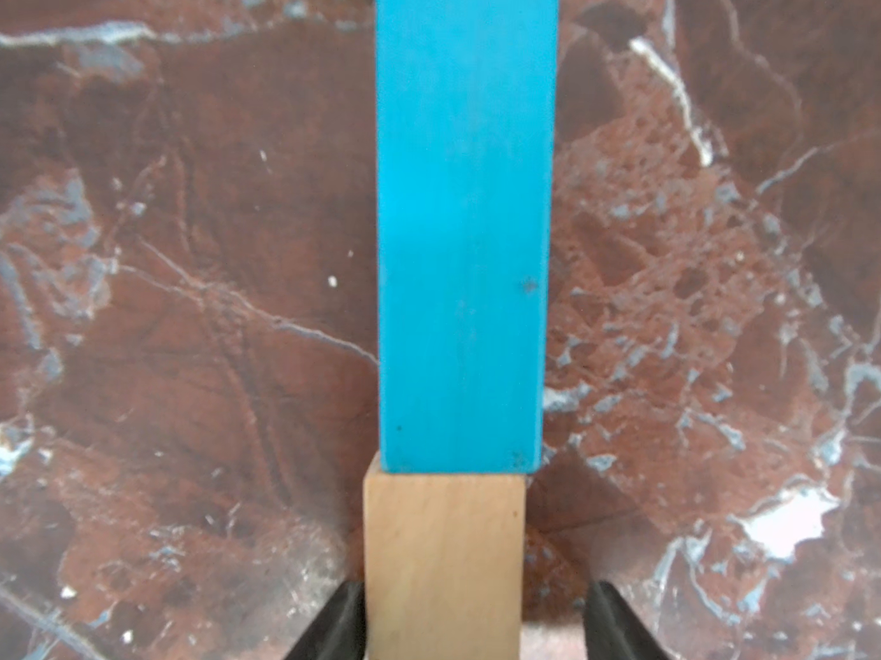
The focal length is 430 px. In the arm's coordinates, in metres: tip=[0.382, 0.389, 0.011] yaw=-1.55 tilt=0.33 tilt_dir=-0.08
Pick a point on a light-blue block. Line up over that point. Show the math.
Light-blue block: at (468, 23)
Where the gripper would land: (478, 595)
Offset right in the picture ≈ -0.003 m
Offset up in the picture ≈ 0.101 m
Picture right, in the arm's axes = (cos(yaw), sin(yaw)) = (cos(-1.55), sin(-1.55)) = (0.021, -1.000)
Picture up, in the arm's axes = (-sin(yaw), cos(yaw)) = (1.000, 0.021)
Move = offset right × picture right + offset up × picture up = -0.003 × (0.021, -1.000) + 0.101 × (1.000, 0.021) = (0.101, 0.005) m
Goal = tip + move = (0.382, 0.389) + (0.101, 0.005) = (0.483, 0.394) m
Length of the move = √(0.101² + 0.005²) = 0.101 m
Lined up before moving (within 0.02 m)? 0.101 ≥ 0.02, so no
